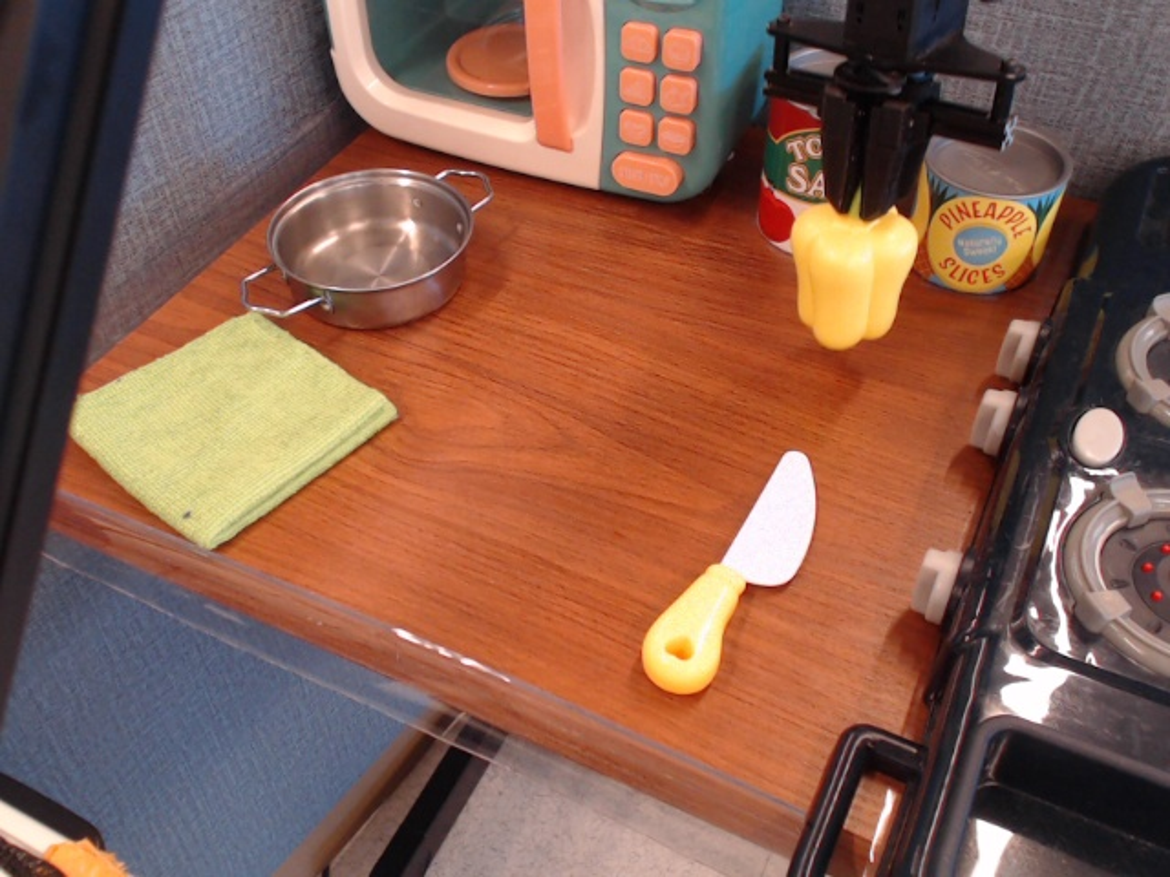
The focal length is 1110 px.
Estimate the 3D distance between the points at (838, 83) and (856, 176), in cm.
4.1
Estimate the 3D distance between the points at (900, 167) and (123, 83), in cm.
33.5
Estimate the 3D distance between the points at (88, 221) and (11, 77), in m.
0.023
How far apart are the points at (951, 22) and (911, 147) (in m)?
0.049
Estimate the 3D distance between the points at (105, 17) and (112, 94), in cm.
1.0
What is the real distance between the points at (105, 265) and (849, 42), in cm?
32.9
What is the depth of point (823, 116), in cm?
43.6
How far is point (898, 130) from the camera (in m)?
0.418
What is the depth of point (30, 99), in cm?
14.3
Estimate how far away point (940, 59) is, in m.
0.406
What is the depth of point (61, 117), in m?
0.147
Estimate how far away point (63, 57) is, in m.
0.144
